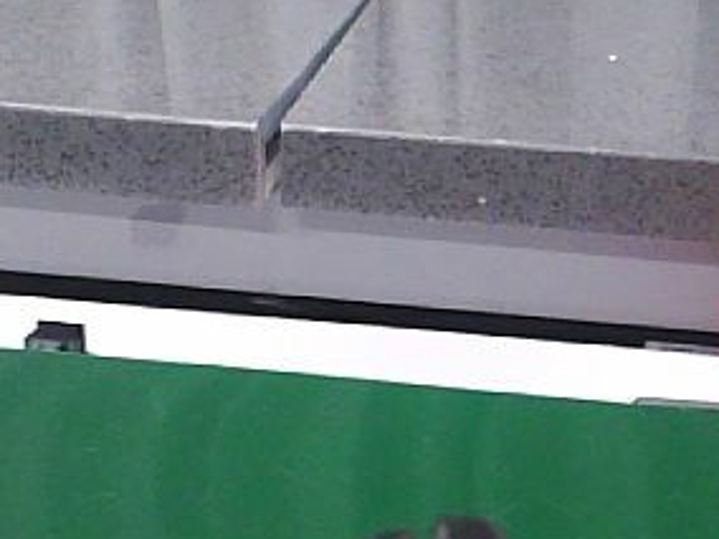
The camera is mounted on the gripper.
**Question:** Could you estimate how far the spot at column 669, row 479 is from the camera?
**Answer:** I'd estimate 13.6 inches.

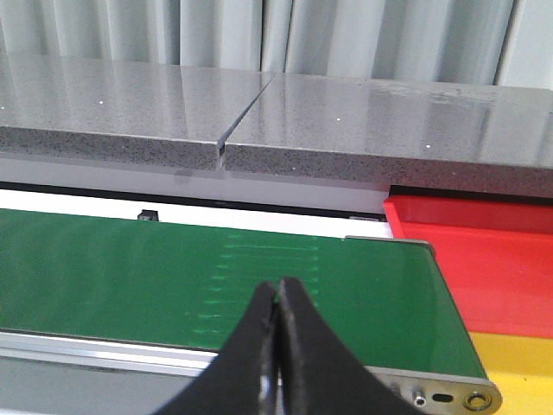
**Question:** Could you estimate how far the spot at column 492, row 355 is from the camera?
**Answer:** I'd estimate 13.4 inches.

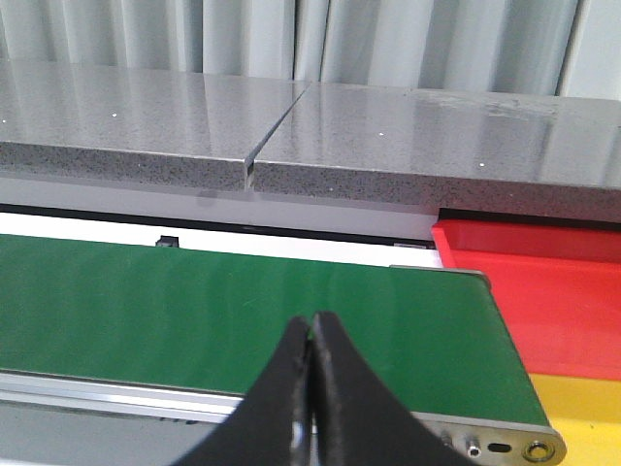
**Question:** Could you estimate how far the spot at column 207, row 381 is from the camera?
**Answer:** I'd estimate 10.5 inches.

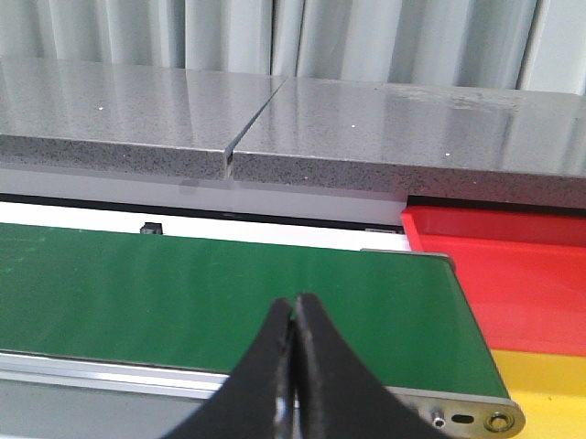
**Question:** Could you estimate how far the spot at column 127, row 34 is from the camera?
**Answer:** I'd estimate 44.1 inches.

